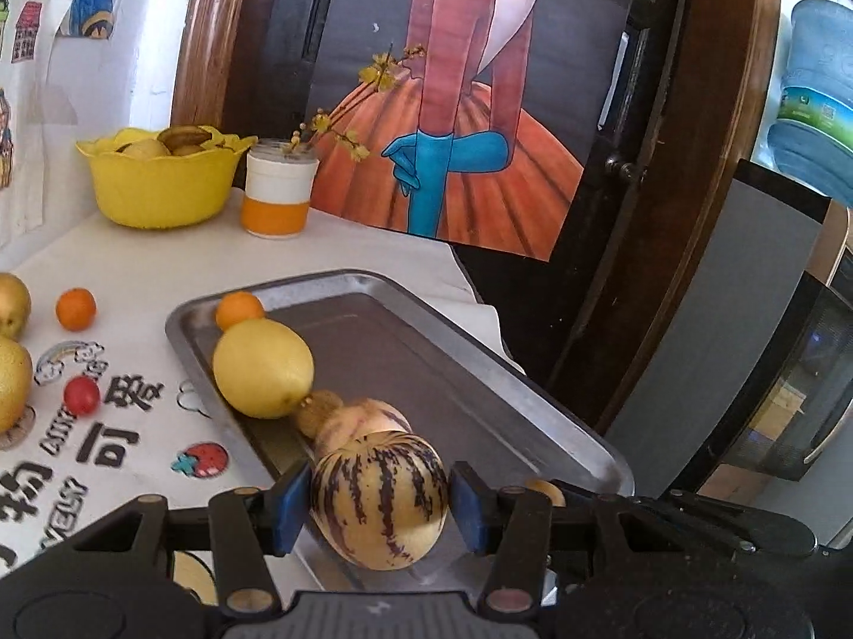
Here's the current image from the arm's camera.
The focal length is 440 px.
Q1. The large yellow pear at pixel (261, 359) sits toward which compass direction, west or east, if this photo was taken with the camera level and looking north?
A1. west

Q2. Suppose an object were set at the exact midpoint of the striped melon at pixel (381, 491) and the orange skirt at pixel (513, 209). Would it show up right of the striped melon at pixel (381, 491) in the image?
A2. yes

Q3. If a robot used the orange skirt at pixel (513, 209)'s position as its estimate of where the striped melon at pixel (381, 491) is, which way would that estimate be off in the image, left or right?
A3. right

Q4. To move the yellow bowl at pixel (159, 192) toward the middle of the image, do I slide it left or right?
A4. right

Q5. If x were measured rightward from the left edge, which of the large yellow pear at pixel (261, 359) and the image centre would have the higher x, the centre or the object?
A5. the centre

